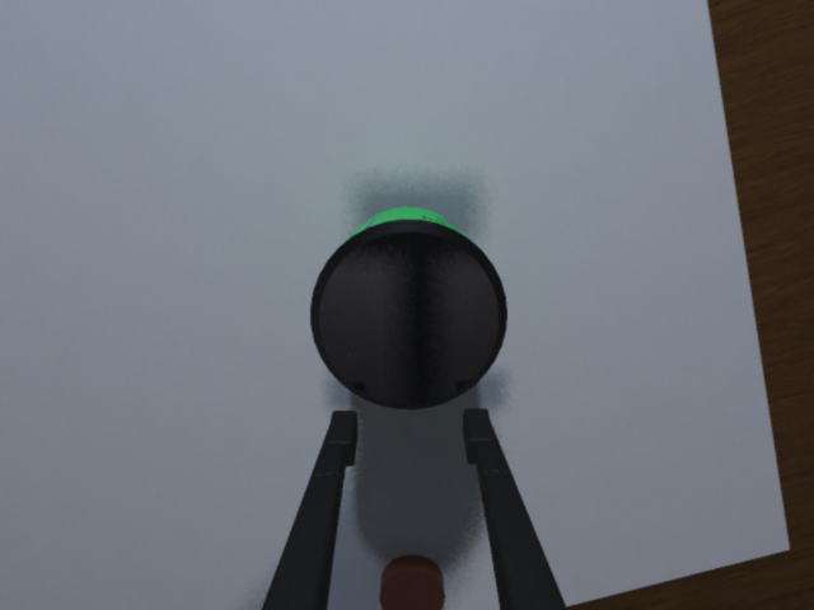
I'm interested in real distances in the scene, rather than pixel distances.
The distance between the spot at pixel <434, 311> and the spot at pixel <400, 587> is 0.23 meters.
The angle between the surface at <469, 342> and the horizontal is 0 deg.
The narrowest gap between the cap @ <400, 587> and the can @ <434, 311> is 0.16 meters.
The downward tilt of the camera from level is 76 deg.
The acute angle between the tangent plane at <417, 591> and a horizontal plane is 0 deg.
